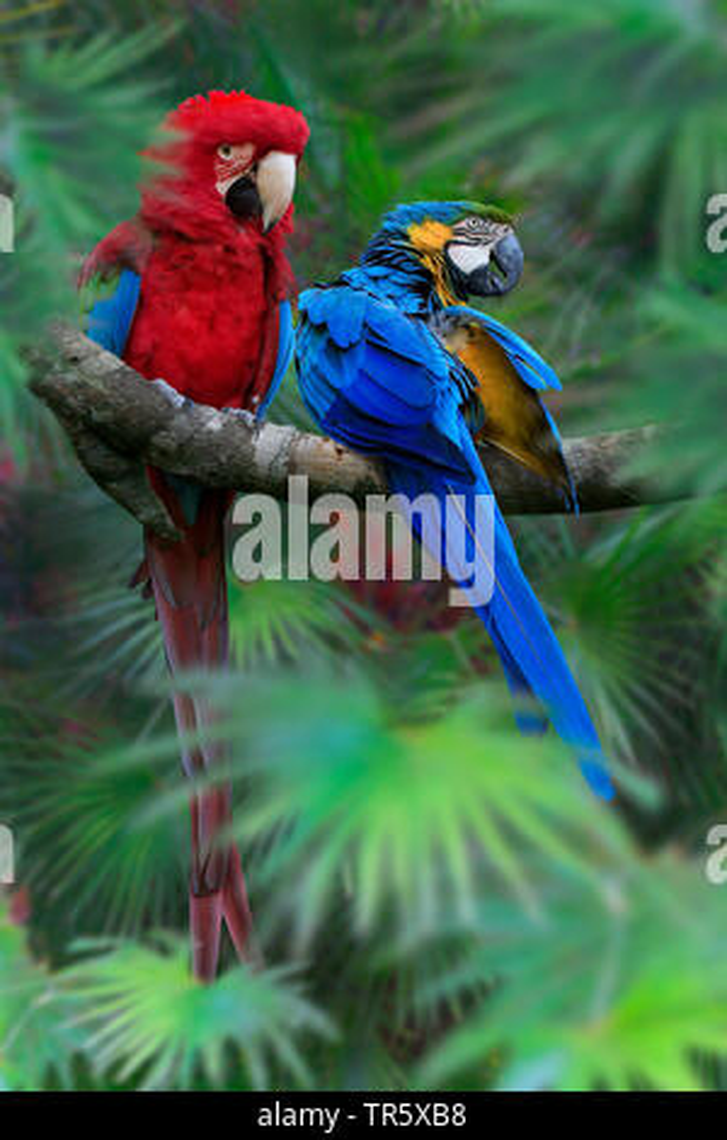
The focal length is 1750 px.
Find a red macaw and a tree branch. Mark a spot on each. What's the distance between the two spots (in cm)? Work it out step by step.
Red macaw: at (219, 362), depth ≈ 172.9 cm
Tree branch: at (265, 452), depth ≈ 161.4 cm
Offset in the image plane ≈ 11.0 cm
Depth offset = 172.9 - 161.4 = 11.5 cm
Distance = √(offset in the image plane² + depth offset²) = √(11.0² + 11.5²) = 15.9 cm
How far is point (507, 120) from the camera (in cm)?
113.5
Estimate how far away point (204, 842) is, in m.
1.62
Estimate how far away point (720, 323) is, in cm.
122.3
